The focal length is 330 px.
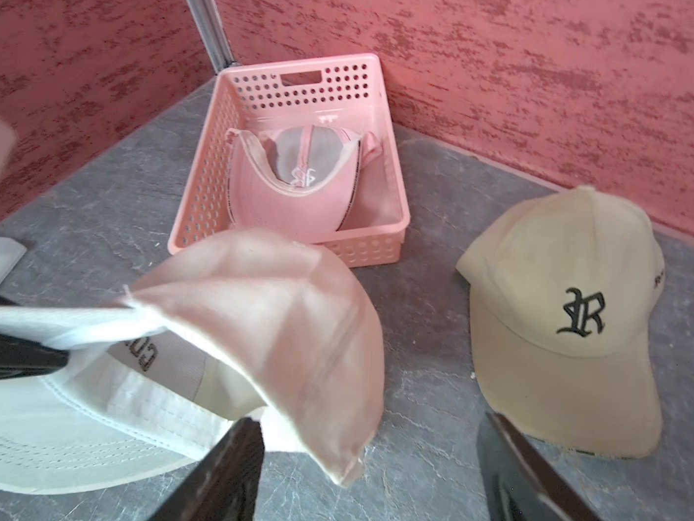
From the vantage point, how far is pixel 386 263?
15.97 inches

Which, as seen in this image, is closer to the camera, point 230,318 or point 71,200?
point 230,318

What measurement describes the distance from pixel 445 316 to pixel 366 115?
35.4 centimetres

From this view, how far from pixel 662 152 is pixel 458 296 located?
0.29 metres

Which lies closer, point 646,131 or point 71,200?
point 646,131

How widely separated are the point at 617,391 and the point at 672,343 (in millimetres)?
106

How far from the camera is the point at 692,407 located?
298mm

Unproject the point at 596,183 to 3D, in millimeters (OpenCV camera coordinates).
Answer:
(350, -100, 438)

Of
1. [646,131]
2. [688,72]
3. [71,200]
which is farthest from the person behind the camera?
[71,200]

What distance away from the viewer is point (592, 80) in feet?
1.18

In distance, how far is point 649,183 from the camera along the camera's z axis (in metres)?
0.40

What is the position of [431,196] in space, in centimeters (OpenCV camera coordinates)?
(12.1, -8.6, 46.2)

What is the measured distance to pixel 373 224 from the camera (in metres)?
0.44

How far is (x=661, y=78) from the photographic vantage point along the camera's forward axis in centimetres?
32.1

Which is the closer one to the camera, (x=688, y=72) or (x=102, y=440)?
(x=102, y=440)

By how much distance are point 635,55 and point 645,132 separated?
0.09 meters

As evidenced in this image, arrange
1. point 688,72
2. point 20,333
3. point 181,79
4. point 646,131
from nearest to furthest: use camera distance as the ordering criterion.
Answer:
point 20,333 < point 688,72 < point 646,131 < point 181,79

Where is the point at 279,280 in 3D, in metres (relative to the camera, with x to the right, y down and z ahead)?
(-0.030, 0.008, 0.150)

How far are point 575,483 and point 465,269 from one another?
206mm

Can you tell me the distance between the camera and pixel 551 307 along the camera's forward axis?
0.982 ft

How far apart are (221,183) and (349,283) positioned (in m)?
0.37

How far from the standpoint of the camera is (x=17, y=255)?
0.47 meters

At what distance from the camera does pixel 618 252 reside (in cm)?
28.4
